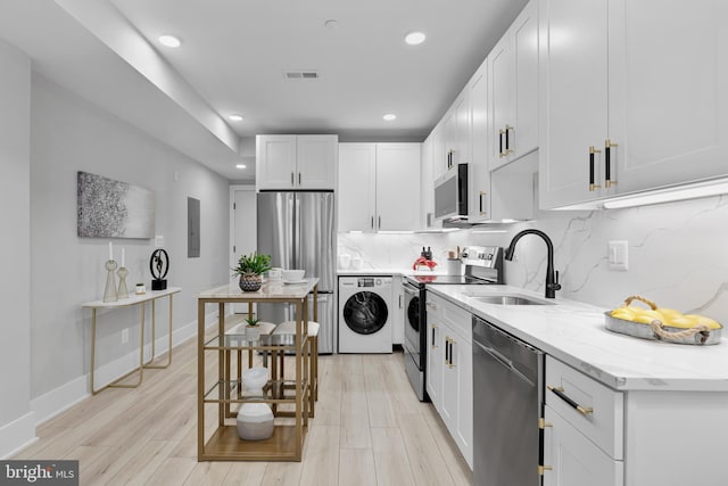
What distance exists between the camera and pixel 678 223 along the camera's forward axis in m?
1.41

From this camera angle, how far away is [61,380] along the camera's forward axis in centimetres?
285

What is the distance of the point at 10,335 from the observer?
88.2 inches

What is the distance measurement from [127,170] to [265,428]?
2.80 m

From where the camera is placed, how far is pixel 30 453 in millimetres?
2230

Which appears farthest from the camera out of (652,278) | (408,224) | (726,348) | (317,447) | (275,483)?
(408,224)

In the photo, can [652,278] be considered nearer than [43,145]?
Yes

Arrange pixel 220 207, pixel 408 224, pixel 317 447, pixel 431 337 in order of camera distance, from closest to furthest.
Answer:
1. pixel 317 447
2. pixel 431 337
3. pixel 408 224
4. pixel 220 207

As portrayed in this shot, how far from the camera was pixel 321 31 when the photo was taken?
2598mm

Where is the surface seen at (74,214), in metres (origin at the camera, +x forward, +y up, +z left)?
(3.03, 0.22, 2.25)

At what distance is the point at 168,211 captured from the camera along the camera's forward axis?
4520 millimetres

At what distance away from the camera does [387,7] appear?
7.68ft

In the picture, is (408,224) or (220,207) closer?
(408,224)

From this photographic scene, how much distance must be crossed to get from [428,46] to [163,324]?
3884 mm

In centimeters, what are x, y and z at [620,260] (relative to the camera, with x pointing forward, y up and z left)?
(170, -7, -111)

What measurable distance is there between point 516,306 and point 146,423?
2502 millimetres

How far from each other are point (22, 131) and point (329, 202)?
8.71 feet

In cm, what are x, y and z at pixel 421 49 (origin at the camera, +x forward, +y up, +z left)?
(284, 141, -42)

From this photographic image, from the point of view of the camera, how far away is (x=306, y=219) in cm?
438

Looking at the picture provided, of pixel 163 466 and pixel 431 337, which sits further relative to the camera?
pixel 431 337

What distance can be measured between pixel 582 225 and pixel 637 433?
1.32m

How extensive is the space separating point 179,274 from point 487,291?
3.81 metres

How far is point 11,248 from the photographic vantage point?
2246 millimetres
